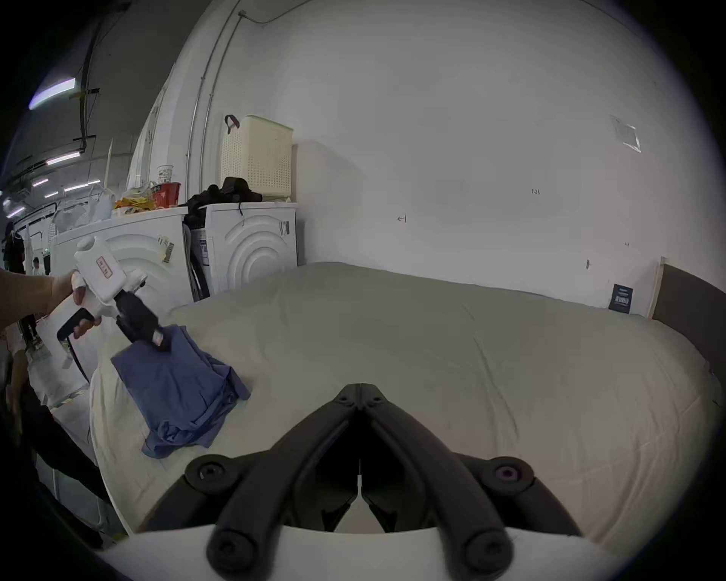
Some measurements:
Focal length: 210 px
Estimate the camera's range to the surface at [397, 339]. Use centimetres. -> 43.6cm
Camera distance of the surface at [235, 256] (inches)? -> 32.8in
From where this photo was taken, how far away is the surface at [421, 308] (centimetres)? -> 59.9cm
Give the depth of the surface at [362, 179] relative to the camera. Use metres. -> 1.046m
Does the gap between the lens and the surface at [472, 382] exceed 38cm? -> no
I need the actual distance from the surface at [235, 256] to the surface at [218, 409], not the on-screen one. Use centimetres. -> 77.8cm
